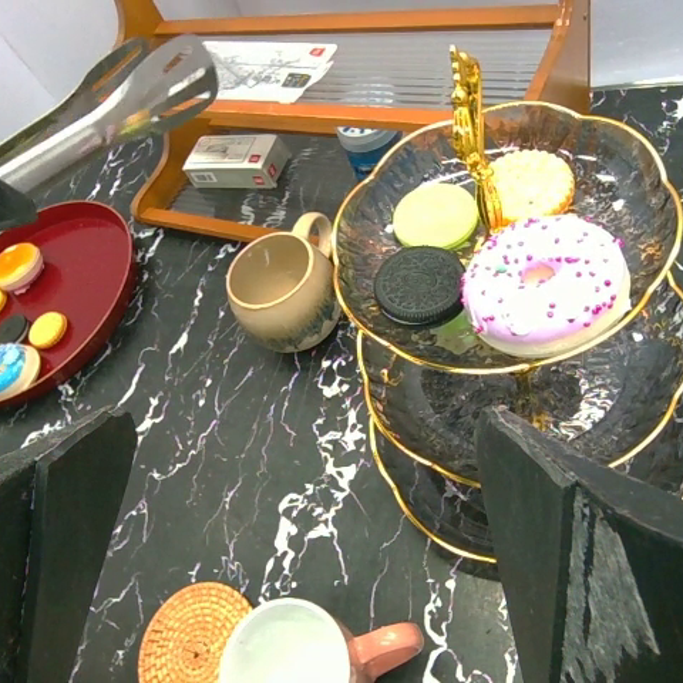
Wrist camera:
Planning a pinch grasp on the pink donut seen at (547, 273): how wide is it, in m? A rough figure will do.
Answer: 0.07 m
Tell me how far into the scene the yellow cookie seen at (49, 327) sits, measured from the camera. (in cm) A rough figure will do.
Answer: 72 cm
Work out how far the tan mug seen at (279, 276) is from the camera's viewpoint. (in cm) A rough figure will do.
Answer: 58 cm
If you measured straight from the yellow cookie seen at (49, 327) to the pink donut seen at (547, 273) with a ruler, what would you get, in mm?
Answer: 625 mm
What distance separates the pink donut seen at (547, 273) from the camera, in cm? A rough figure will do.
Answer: 25 cm
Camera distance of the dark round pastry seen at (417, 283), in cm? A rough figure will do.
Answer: 30 cm
